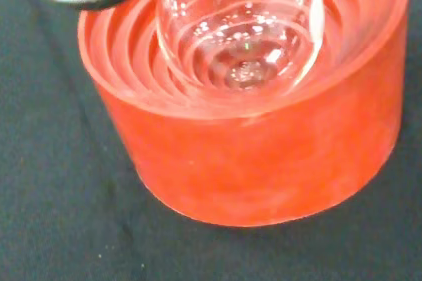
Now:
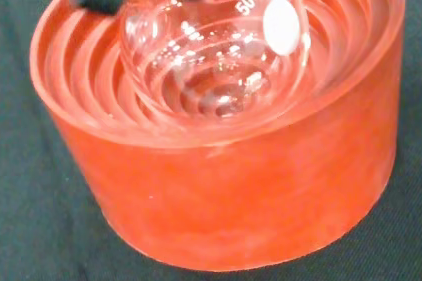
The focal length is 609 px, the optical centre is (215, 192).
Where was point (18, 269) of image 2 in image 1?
[69, 229]
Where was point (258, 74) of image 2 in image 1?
[279, 50]
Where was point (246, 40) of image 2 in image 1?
[268, 21]
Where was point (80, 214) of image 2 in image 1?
[120, 180]
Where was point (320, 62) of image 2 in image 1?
[334, 38]
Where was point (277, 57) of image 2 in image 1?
[296, 35]
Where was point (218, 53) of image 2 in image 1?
[243, 32]
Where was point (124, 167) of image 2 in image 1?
[168, 137]
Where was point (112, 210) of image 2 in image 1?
[152, 175]
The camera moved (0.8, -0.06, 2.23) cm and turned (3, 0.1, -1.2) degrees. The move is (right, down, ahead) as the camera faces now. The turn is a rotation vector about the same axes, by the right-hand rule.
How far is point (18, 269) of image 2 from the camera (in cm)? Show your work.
In image 1: (69, 229)
Lens distortion: small
Without the rotation = (69, 229) rotated by (-3, -0.1, 1.2) degrees = (66, 258)
Disparity in x = 66 - 18 = 48 px
Pixels from centre = 66 - 215 = -149 px
Depth = (focal length * move right - pixels from centre * move ahead) / disparity = (609 * 0.8 - (-149) * 2.23) / 48 = (487.2 - (-332.27)) / 48 = 819.47 / 48 = 17.1 cm
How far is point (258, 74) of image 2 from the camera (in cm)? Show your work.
In image 1: (279, 50)
Lens distortion: small
Without the rotation = (279, 50) rotated by (-3, -0.1, 1.2) degrees = (280, 85)
Disparity in x = 280 - 258 = 22 px
Pixels from centre = 280 - 215 = 65 px
Depth = (focal length * move right - pixels from centre * move ahead) / disparity = (609 * 0.8 - 65 * 2.23) / 22 = (487.2 - 144.95) / 22 = 342.25 / 22 = 15.6 cm
